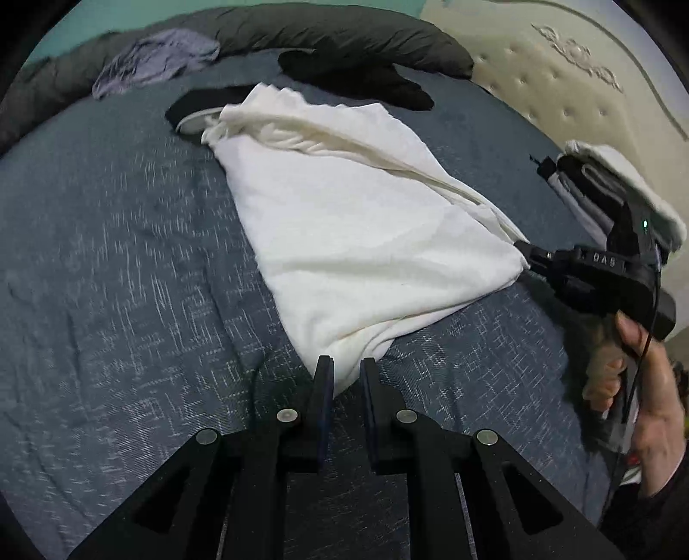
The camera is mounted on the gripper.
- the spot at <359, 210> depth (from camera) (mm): 183
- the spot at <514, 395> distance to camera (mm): 154
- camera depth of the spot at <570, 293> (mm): 178
